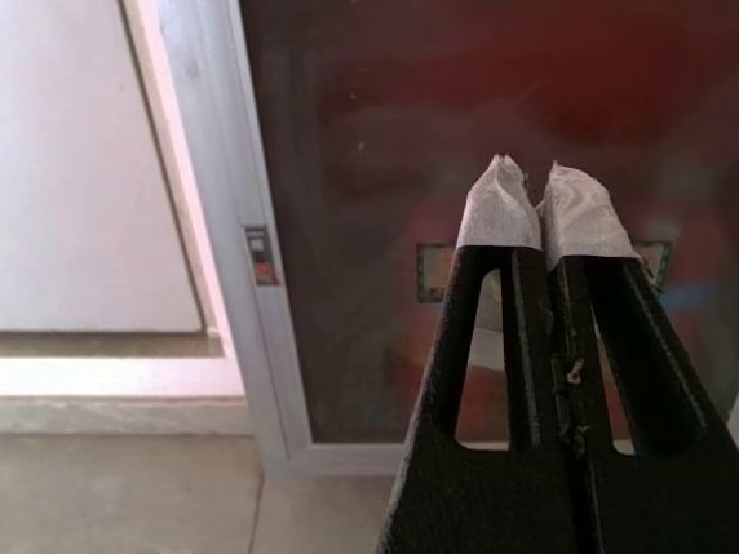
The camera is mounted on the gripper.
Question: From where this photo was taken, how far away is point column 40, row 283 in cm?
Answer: ~130 centimetres

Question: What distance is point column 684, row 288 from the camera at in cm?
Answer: ~91 centimetres

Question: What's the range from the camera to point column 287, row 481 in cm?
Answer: ~138 centimetres

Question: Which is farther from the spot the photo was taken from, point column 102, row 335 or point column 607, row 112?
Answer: point column 102, row 335

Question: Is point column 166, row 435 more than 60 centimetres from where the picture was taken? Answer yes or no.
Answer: yes

